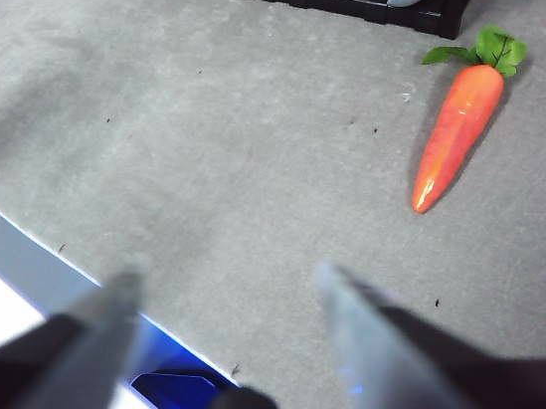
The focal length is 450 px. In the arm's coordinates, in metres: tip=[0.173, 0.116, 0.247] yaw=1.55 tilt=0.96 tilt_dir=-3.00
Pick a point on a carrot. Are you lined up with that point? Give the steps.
Carrot: pixel (456, 132)
Going straight down, the gripper lands at: (306, 393)
Error right in the image ≈ 0.141 m
Error up in the image ≈ 0.186 m
Image right, in the arm's axes = (cos(yaw), sin(yaw)) = (cos(1.55), sin(1.55)) = (0.021, 1.000)
Image up, in the arm's axes = (-sin(yaw), cos(yaw)) = (-1.000, 0.021)
Move = error right × image right + error up × image up = 0.141 × (0.021, 1.000) + 0.186 × (-1.000, 0.021) = (-0.183, 0.145) m
Target = tip + move = (0.173, 0.116) + (-0.183, 0.145) = (-0.010, 0.261) m
Length of the move = √((-0.183)² + 0.145²) = 0.233 m
Lined up (within 0.02 m)? 0.233 ≥ 0.02, so no
